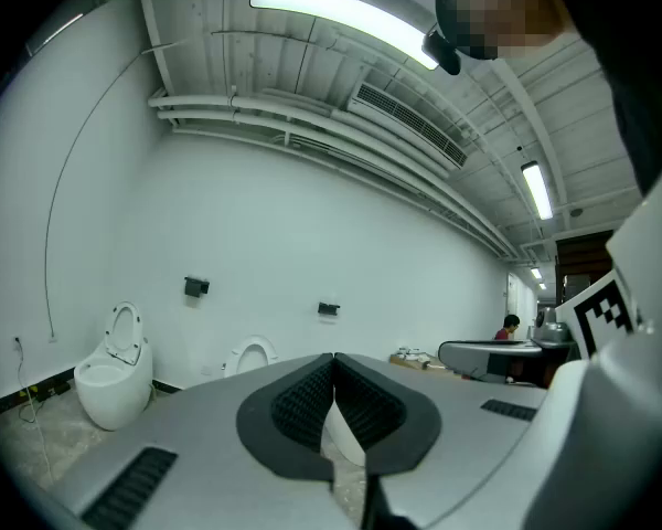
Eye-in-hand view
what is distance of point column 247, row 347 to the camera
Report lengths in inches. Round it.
approx. 38 in
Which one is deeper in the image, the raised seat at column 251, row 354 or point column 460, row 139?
point column 460, row 139
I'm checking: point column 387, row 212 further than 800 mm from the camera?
yep
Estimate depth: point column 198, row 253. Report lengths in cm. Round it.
approx. 118 cm
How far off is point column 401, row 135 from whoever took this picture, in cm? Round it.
approx. 127 cm
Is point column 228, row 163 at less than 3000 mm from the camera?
yep
